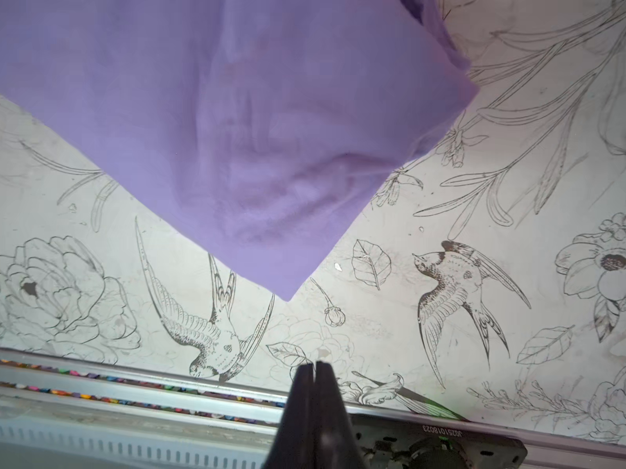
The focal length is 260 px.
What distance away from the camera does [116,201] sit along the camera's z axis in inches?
8.42

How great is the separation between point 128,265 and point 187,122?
0.455ft

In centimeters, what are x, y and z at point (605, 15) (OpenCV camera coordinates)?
(19.1, -13.4, 16.9)

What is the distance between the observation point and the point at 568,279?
235 millimetres

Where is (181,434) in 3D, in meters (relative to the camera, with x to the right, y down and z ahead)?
(-0.148, 0.210, 0.301)

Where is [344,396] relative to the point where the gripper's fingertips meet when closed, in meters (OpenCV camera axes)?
(0.033, 0.113, 0.189)

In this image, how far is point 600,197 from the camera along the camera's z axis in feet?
0.688

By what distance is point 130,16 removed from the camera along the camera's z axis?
149mm

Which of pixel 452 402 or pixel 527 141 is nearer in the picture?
pixel 527 141

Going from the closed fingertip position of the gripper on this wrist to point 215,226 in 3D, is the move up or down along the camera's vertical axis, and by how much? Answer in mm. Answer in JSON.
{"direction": "up", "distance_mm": 55}

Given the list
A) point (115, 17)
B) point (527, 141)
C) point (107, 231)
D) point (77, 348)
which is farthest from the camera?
point (77, 348)

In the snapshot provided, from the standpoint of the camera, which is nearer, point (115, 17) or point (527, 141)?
point (115, 17)

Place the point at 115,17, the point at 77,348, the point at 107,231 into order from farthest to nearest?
1. the point at 77,348
2. the point at 107,231
3. the point at 115,17

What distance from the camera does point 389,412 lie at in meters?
0.293

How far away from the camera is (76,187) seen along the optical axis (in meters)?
0.211

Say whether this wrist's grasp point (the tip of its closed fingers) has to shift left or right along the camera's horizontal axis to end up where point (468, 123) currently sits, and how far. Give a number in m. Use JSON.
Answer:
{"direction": "right", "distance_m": 0.113}

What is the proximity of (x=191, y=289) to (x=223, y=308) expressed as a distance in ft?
0.110

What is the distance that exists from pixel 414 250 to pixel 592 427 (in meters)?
0.303

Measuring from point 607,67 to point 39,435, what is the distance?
2.026 feet

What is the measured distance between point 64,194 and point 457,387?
40.2cm

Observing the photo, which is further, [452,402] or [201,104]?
[452,402]

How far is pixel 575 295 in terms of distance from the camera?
0.241 metres

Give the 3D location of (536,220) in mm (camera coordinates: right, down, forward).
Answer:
(185, -11, 217)

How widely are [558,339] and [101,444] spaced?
1.652 ft

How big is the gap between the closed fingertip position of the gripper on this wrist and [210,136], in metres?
0.152

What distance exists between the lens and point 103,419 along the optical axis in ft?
0.961

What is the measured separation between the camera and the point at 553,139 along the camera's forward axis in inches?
7.69
